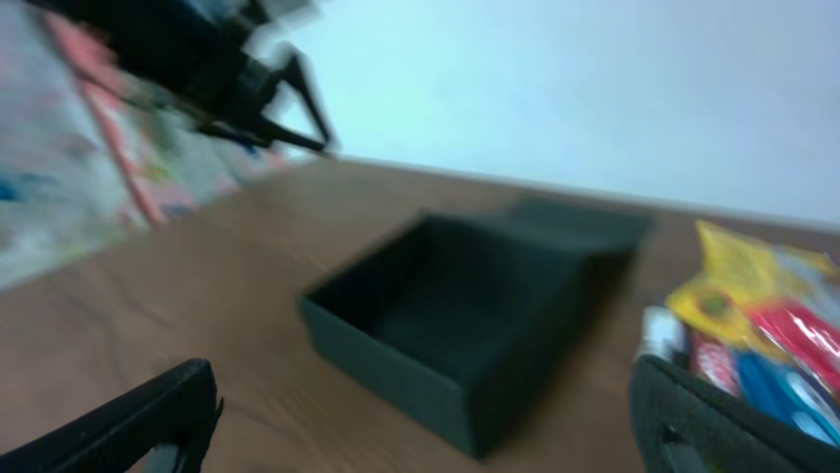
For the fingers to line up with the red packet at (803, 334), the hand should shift twenty-eight centimetres to the right.
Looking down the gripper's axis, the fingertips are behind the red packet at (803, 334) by eighteen centimetres.
